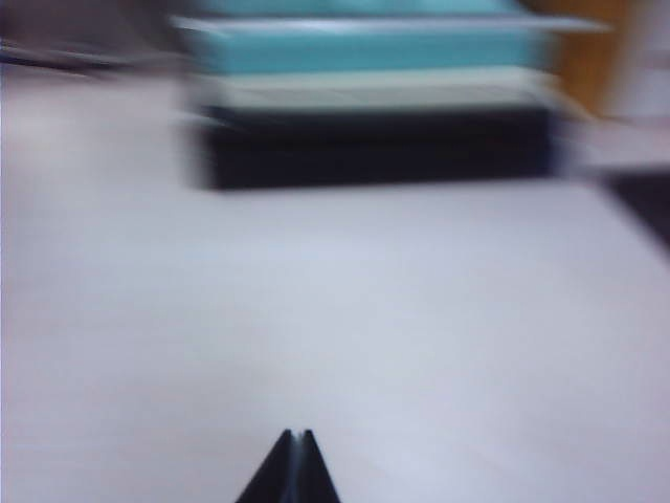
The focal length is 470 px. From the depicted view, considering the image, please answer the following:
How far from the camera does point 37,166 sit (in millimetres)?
384

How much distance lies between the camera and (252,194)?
361 millimetres

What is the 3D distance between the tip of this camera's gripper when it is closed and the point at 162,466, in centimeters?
13.7

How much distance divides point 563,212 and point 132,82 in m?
0.453

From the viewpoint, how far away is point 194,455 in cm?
20.6

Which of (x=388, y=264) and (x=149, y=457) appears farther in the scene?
(x=388, y=264)

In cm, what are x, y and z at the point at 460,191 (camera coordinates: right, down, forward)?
(9.3, -4.6, 37.2)

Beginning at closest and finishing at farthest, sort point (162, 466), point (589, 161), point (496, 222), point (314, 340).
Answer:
1. point (162, 466)
2. point (314, 340)
3. point (496, 222)
4. point (589, 161)

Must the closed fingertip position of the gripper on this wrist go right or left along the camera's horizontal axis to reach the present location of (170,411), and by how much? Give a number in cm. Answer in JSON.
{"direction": "left", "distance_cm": 7.0}

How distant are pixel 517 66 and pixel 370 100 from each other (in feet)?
0.390

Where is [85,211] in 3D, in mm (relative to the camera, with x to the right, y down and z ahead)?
(-181, -28, 339)

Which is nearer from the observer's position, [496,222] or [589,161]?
[496,222]

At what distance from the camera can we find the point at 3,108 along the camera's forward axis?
46.5 centimetres

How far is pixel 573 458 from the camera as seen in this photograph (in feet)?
0.686

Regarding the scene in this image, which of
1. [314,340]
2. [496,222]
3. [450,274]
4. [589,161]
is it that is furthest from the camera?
[589,161]

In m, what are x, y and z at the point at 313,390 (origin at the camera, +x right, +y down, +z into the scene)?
(-0.013, 0.068, 0.232)

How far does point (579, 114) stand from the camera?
17.90 inches

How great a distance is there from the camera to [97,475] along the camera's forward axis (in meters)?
0.199

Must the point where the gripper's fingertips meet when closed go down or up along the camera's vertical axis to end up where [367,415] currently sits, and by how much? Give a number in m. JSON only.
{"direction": "down", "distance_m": 0.040}

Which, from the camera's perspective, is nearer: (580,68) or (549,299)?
(549,299)

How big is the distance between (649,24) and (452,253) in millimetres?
290

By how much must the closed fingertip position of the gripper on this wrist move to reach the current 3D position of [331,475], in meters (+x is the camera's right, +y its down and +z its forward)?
(0.005, 0.057, 0.105)

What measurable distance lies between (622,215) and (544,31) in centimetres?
15.1

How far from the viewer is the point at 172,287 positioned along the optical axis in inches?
11.18

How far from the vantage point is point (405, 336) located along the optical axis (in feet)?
0.850

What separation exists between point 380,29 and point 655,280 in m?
0.252
